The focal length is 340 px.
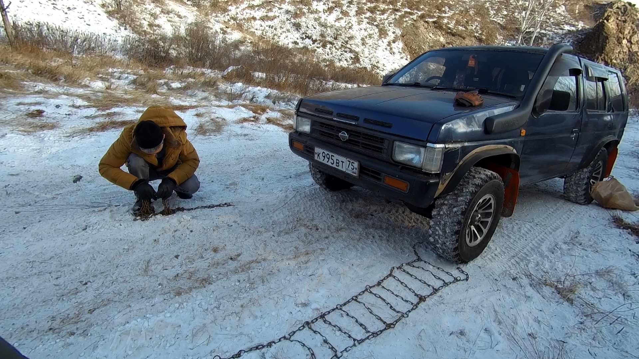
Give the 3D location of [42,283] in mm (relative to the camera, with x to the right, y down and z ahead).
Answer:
(-1936, 728, 2376)

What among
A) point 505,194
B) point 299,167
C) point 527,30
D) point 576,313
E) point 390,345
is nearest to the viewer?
point 390,345

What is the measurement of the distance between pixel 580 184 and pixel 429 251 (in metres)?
2.70

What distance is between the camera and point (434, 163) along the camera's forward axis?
242 centimetres

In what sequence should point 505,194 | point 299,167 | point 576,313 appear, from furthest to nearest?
point 299,167, point 505,194, point 576,313

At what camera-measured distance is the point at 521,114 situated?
292 cm

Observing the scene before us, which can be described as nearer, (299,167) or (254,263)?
(254,263)

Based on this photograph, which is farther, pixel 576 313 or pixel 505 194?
pixel 505 194

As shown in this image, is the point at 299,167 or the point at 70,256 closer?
the point at 70,256

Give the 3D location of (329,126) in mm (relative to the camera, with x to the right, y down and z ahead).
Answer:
(91, -484, 3094)

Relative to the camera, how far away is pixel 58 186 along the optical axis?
12.5 feet

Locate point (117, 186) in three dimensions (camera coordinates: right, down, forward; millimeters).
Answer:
(-2301, 86, 3872)

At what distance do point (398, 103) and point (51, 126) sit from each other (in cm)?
551

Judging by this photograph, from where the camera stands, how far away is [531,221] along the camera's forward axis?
3.86 meters

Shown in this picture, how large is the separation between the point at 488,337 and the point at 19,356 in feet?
8.11

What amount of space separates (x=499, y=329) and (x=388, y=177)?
4.18ft

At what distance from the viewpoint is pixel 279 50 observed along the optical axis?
13939 millimetres

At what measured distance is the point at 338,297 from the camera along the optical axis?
245cm

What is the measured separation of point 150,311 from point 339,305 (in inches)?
49.2

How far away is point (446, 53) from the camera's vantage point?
3.90 metres

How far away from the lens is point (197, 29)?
13222 mm

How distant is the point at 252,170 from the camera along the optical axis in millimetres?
4727

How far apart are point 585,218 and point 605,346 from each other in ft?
7.61
